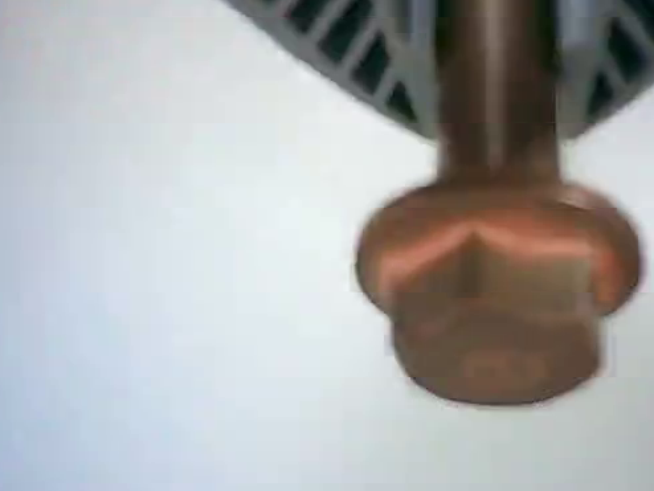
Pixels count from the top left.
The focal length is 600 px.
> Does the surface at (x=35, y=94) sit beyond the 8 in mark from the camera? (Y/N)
N
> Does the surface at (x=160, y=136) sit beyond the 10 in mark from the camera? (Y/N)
N
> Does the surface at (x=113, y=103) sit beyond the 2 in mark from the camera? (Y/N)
Y
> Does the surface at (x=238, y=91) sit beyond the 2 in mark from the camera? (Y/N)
Y
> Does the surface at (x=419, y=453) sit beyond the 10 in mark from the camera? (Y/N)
N
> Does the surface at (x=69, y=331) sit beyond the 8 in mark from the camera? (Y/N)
N
